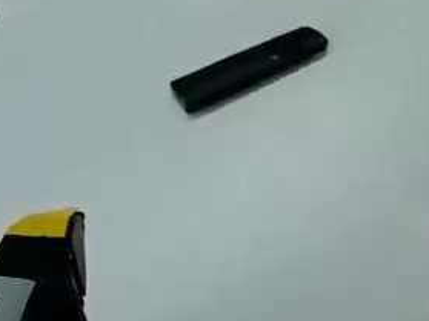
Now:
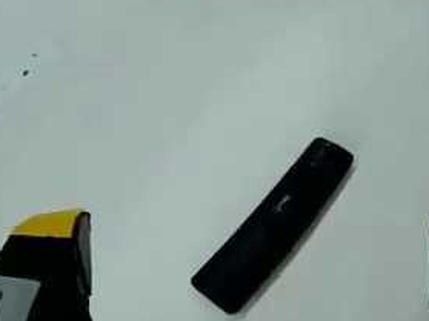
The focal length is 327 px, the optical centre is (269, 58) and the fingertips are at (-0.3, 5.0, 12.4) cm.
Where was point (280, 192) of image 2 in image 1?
[271, 50]
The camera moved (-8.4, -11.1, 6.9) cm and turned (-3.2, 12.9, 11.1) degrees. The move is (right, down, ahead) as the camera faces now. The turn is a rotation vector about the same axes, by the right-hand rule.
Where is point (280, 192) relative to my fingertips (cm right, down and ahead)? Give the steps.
Match in image 1: (271, 50)
Lens distortion: small
Corrected for the turn = (271, 50) rotated by (3.2, -12.9, -11.1) degrees = (193, 38)
Disparity in y = 38 - 192 = -154 px
Pixels from centre = 38 - 58 = -20 px
Depth = (focal length * move down - pixels from centre * move ahead) / disparity = (327 * (-11.1) - (-20) * 6.9) / (-154) = (-3629.7 - (-138)) / (-154) = -3491.7 / (-154) = 22.7 cm
Right of the camera: about 0.9 cm
Down from the camera: about 9.9 cm
From the fingertips = (right, down, depth) - fingertips = (0.9, 9.9, 22.7) - (-0.3, 5.0, 12.4) = (1.2, 4.9, 10.3) cm
If I closed now, would that point be between the fingertips? no
